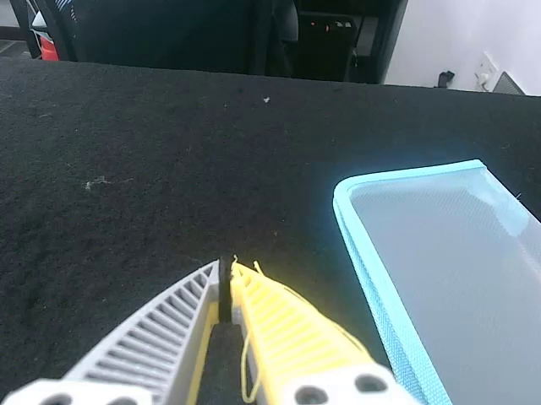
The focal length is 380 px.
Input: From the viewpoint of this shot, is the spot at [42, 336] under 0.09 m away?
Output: No
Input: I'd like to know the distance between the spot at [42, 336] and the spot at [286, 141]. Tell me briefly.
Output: About 0.236 m apart.
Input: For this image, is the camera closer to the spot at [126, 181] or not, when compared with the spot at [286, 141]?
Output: Yes
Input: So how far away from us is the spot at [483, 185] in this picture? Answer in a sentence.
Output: I'd say 0.312 m.
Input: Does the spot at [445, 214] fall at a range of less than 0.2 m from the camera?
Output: No
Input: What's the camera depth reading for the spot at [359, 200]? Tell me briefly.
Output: Maybe 0.301 m.
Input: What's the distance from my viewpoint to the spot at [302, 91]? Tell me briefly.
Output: 0.415 m.
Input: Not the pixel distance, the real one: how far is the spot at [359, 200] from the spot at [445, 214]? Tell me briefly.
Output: About 0.065 m apart.
